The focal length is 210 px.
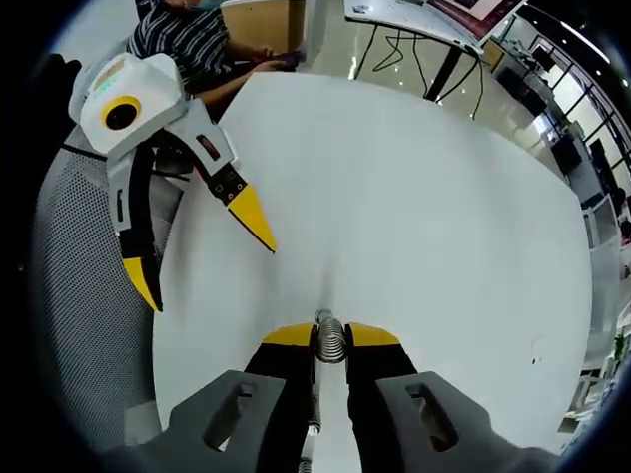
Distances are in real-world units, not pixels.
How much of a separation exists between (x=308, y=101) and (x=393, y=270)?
27.4 centimetres

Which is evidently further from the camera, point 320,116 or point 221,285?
point 320,116

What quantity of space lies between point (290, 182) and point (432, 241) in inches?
7.09

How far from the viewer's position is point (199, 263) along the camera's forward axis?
0.202 metres

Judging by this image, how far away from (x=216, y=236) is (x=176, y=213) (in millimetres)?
70

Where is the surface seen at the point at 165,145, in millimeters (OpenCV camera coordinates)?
(-116, -69, 121)

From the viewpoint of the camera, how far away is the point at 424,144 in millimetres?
266

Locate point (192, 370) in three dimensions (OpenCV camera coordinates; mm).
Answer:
(-134, 145, 165)

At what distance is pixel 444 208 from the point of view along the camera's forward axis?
23.5cm

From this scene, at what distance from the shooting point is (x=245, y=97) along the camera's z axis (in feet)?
0.932

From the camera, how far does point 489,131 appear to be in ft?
0.985

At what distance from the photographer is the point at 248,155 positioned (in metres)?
0.245

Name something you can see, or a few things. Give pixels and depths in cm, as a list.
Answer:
- spring (330,339): 9.8 cm

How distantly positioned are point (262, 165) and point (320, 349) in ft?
0.709

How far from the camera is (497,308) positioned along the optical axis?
195 millimetres

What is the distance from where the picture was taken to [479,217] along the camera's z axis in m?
0.234

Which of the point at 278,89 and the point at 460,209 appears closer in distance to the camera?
the point at 460,209

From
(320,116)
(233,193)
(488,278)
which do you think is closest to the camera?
(233,193)
